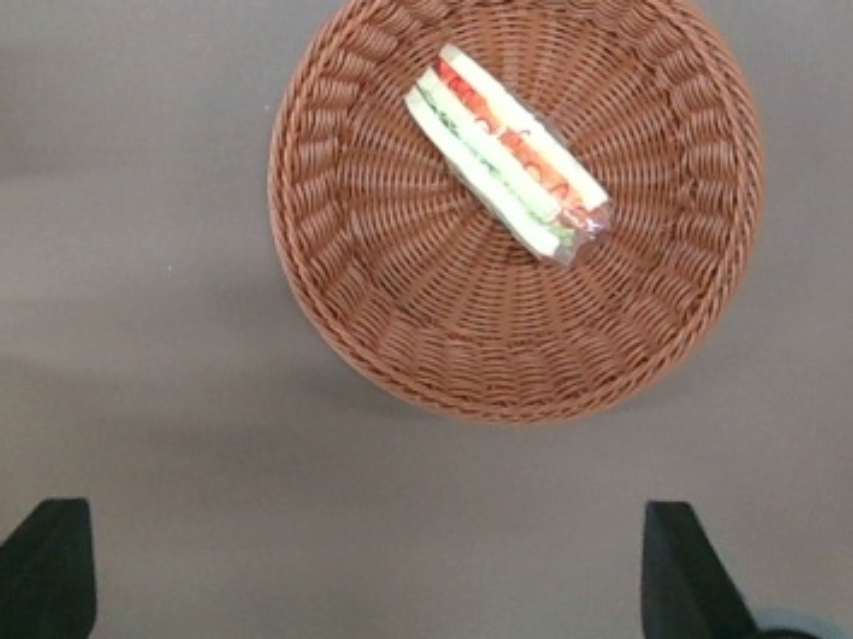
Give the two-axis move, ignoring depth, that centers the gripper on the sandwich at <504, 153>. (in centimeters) 4.7 right and 2.7 up
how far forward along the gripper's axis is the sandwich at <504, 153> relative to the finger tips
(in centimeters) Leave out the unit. 35.9
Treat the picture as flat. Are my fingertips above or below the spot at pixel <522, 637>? above
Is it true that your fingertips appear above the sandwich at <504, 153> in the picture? no
